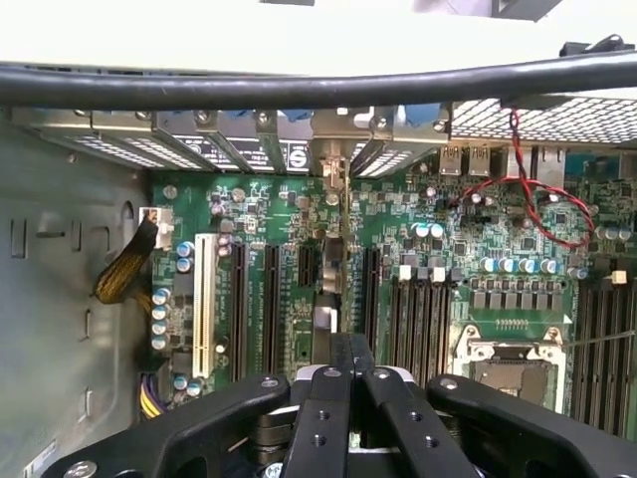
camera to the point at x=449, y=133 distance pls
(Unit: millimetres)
The point at x=449, y=133 is at a depth of 137 millimetres.

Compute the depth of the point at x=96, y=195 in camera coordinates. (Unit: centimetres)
The depth of the point at x=96, y=195 is 18.9 centimetres.

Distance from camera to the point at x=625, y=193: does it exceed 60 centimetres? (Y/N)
N

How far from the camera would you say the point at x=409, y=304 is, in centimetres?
In this image, the depth of the point at x=409, y=304 is roughly 24.6 centimetres.

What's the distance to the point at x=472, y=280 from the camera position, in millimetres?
The distance between the lens and the point at x=472, y=280 is 250 millimetres.

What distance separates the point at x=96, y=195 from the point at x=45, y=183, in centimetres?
The straight-line distance between the point at x=96, y=195 and the point at x=45, y=183 is 4.0 centimetres.

